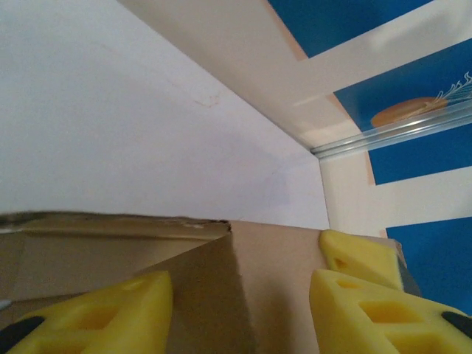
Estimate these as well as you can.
Distance from the claw tips to the cardboard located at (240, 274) is estimated at 0.5 inches.
